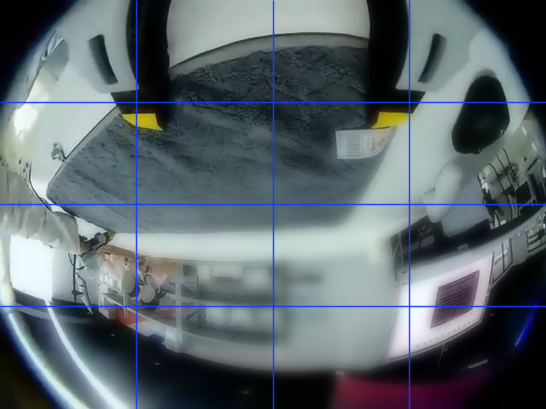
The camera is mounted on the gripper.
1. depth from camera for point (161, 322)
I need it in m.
2.1 m.
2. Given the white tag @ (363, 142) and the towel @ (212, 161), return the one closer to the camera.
The white tag.
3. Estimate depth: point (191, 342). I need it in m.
2.3 m.
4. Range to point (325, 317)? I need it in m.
2.2 m.
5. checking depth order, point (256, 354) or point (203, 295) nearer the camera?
Point (256, 354).
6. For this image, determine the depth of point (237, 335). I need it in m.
2.2 m.
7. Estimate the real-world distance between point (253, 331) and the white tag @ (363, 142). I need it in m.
3.0 m.
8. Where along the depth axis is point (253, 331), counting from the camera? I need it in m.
2.3 m.
